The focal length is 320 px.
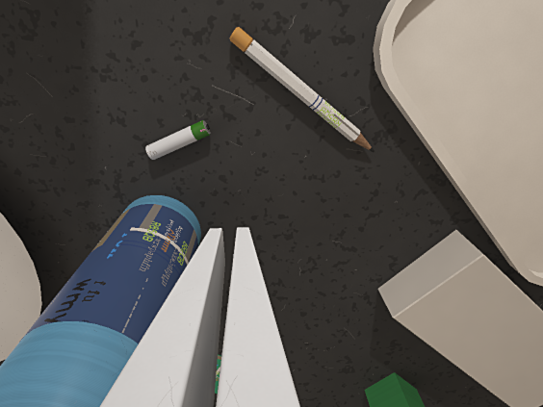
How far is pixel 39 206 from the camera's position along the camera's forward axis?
0.23 m

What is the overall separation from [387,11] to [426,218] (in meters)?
0.15

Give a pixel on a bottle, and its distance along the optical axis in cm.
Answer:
(92, 322), 12.6 cm

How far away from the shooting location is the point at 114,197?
9.17 inches

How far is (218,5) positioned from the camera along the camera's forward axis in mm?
183

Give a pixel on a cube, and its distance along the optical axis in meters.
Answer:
[398, 405], 0.309 meters

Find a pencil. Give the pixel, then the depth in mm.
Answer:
(297, 87), 197 mm

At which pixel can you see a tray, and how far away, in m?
(535, 105), 0.216 m

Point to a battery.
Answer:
(178, 139)

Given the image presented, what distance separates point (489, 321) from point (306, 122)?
0.678ft

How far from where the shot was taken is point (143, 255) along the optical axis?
17.1 centimetres

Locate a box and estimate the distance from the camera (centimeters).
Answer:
(487, 325), 25.9 centimeters

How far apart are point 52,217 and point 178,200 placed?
0.10 meters

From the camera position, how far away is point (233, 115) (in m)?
0.21

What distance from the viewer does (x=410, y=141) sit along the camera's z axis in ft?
0.74

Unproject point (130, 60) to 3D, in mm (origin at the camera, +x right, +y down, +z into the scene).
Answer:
(-89, -90, 192)

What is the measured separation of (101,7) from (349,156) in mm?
181

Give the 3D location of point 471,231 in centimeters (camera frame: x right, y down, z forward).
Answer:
(15.4, 2.1, 26.1)

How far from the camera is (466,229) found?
260mm

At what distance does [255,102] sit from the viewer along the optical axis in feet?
0.68

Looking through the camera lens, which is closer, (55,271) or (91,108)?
(91,108)
